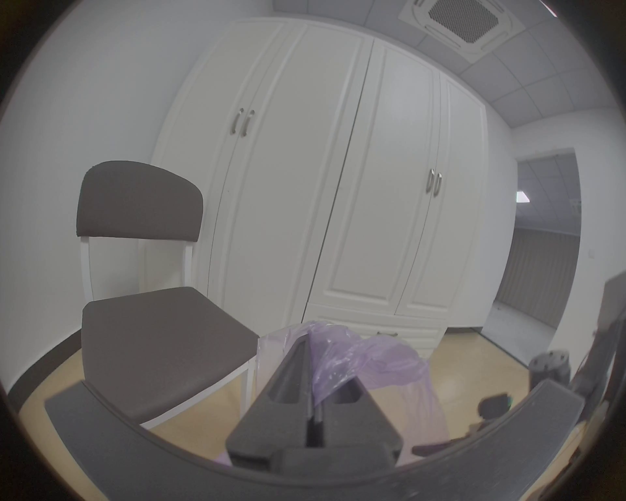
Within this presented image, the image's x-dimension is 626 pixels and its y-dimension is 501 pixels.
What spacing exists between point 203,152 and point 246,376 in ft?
2.493

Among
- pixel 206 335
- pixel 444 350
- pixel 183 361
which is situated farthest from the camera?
pixel 444 350

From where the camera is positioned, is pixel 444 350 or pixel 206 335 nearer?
pixel 206 335

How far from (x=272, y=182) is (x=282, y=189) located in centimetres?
4.4

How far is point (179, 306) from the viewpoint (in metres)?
0.382

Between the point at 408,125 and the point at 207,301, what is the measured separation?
39.23 inches

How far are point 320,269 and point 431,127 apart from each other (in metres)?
0.797

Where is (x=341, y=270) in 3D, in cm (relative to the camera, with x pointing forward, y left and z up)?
(62.7, -11.1, -7.1)

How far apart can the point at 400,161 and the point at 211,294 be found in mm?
917

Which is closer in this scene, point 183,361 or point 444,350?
point 183,361

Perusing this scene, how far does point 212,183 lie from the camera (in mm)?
536

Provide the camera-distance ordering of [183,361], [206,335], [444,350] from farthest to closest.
[444,350] → [206,335] → [183,361]

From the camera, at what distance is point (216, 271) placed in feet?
1.946

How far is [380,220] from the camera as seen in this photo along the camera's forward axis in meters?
0.604

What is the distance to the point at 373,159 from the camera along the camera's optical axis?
562 mm

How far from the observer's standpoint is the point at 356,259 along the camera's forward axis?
2.045 ft

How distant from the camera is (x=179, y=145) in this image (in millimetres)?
494

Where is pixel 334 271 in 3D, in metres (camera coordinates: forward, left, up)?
(0.625, -0.083, -0.075)

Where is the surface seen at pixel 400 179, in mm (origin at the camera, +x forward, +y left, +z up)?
(581, -344, 277)

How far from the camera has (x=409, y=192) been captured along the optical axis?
59.3 centimetres

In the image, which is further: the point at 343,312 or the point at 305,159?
the point at 343,312

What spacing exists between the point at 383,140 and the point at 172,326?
0.884 metres

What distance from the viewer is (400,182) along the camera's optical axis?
1.914 feet
